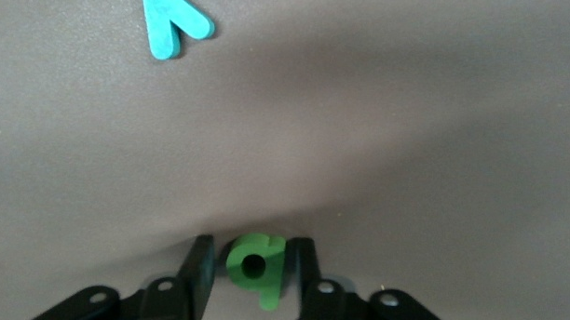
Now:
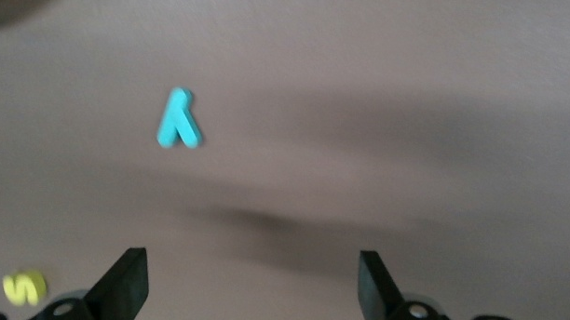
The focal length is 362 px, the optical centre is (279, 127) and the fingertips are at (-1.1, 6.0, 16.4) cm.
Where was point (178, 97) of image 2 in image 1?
out of view
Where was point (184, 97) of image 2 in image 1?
out of view
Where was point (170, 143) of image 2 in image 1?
[172, 48]
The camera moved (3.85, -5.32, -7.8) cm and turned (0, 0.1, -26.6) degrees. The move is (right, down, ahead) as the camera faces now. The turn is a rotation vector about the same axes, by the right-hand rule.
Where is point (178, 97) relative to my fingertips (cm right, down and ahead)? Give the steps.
Match in image 1: out of view, so can't triangulate
Depth ~ 20.1 cm
Right of the camera = (x - centre x) * depth / focal length = (178 - 279) * 20.1 / 362 = -5.6 cm
Down from the camera = (y - centre y) * depth / focal length = (97 - 127) * 20.1 / 362 = -1.7 cm
Offset = (right, down, depth) - fingertips = (-5.6, -1.7, 20.1) - (-1.1, 6.0, 16.4) = (-4.5, -7.7, 3.7) cm
If I closed now, would that point be between the fingertips? no
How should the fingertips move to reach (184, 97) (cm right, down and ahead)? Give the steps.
Match in image 1: out of view, so can't triangulate
Depth ~ 20.1 cm
Right of the camera = (x - centre x) * depth / focal length = (184 - 279) * 20.1 / 362 = -5.3 cm
Down from the camera = (y - centre y) * depth / focal length = (97 - 127) * 20.1 / 362 = -1.7 cm
Offset = (right, down, depth) - fingertips = (-5.3, -1.7, 20.1) - (-1.1, 6.0, 16.4) = (-4.2, -7.7, 3.7) cm
If I closed now, would that point be between the fingertips? no
